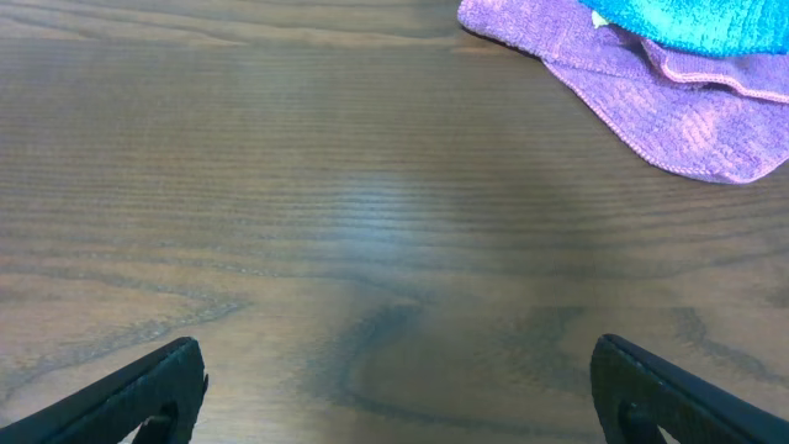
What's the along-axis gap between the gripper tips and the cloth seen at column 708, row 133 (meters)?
0.171 metres.
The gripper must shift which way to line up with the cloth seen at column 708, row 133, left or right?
Right.
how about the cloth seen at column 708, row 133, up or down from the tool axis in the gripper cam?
Up.
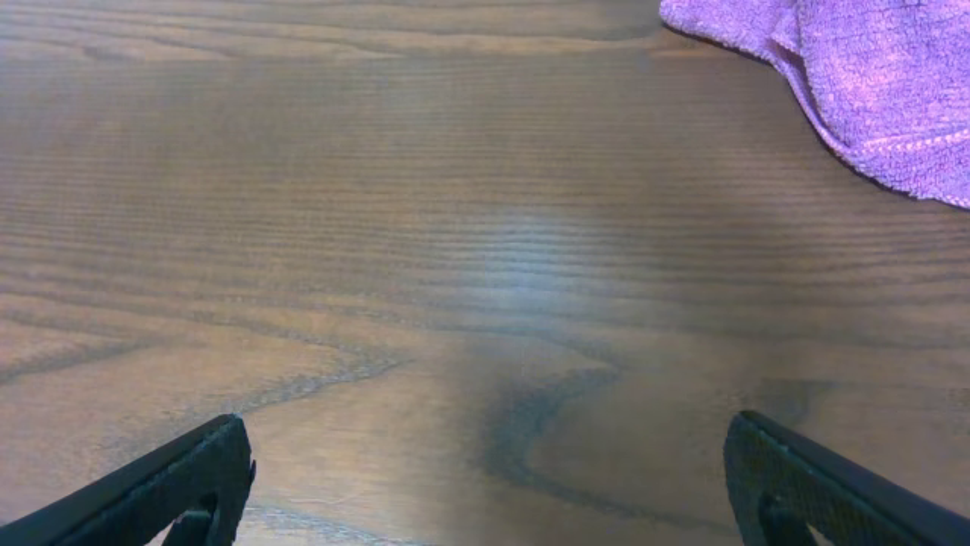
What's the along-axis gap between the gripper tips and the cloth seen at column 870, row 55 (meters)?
0.150 metres.
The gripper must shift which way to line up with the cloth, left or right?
Right.
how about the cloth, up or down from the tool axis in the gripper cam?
Up.
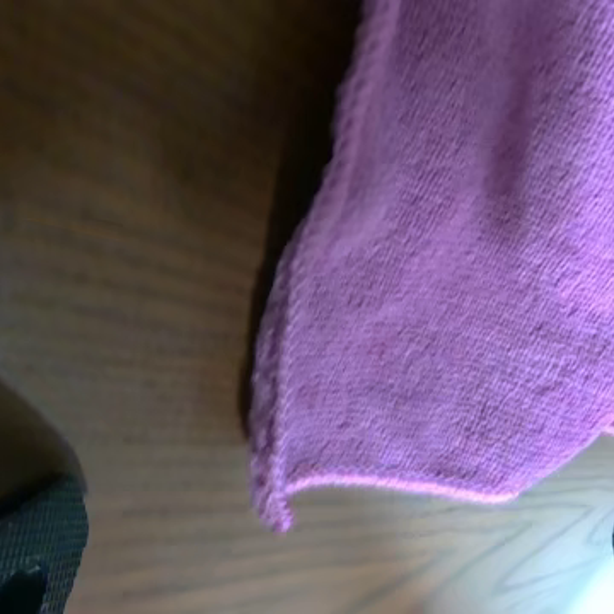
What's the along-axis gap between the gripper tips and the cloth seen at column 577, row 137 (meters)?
0.048 metres.
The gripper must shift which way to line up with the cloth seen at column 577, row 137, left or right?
Right.
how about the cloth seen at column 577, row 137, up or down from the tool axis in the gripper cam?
Up.
